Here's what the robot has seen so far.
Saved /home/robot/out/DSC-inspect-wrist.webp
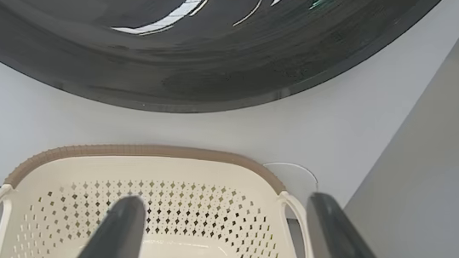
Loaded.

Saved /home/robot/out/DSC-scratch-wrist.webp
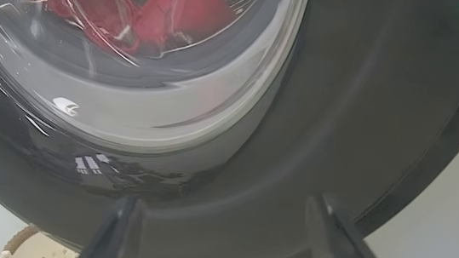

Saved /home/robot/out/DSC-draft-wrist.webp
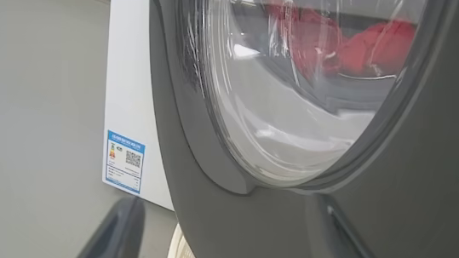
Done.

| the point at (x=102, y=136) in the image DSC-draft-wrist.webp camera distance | 79.9 cm |
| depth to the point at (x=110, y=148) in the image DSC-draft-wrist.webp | 65.5 cm |
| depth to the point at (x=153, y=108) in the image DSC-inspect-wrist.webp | 36.6 cm |
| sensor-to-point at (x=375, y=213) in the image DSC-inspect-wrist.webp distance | 61.0 cm |
